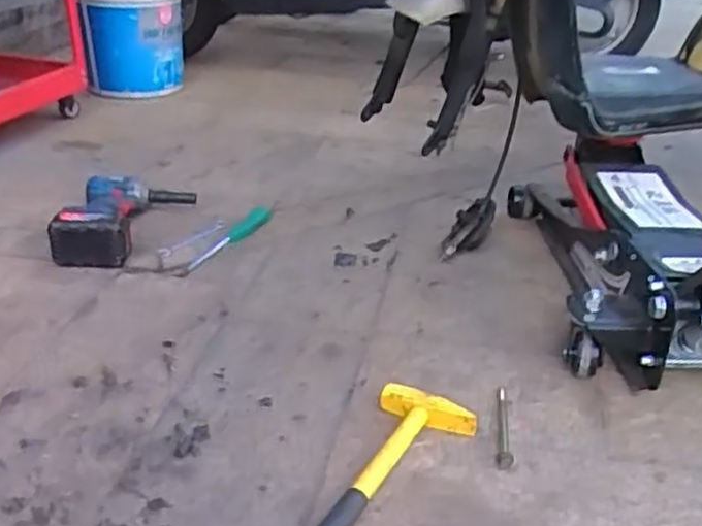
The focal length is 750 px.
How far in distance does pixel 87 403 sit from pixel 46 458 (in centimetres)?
9.5

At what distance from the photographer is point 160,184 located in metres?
1.434

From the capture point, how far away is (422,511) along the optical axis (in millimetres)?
727

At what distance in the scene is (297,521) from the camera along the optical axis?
70.7 centimetres

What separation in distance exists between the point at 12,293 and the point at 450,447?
0.677 m

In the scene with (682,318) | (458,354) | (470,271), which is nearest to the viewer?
(682,318)

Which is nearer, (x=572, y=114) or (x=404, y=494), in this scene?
(x=404, y=494)

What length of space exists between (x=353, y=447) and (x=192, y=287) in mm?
437

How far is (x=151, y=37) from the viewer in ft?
6.054

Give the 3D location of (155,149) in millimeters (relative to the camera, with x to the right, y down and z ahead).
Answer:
(-416, -240, 1627)

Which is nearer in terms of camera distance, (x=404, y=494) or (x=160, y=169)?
(x=404, y=494)

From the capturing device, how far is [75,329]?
102.7 centimetres

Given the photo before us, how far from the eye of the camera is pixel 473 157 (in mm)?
1543

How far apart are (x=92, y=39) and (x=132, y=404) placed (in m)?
1.297

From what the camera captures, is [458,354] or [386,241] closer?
[458,354]

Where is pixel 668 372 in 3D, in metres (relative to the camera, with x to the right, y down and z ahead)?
(0.388, 0.135, 0.910)

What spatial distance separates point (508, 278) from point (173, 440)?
56.6 centimetres

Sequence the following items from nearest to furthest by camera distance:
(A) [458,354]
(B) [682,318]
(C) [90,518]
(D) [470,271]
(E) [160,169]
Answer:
1. (C) [90,518]
2. (B) [682,318]
3. (A) [458,354]
4. (D) [470,271]
5. (E) [160,169]

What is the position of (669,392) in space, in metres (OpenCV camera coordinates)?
(0.382, 0.156, 0.892)

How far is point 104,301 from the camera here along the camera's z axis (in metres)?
1.096

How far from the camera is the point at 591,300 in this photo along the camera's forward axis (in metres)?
0.881

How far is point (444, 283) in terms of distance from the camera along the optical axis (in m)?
1.136

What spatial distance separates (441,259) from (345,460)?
19.19 inches
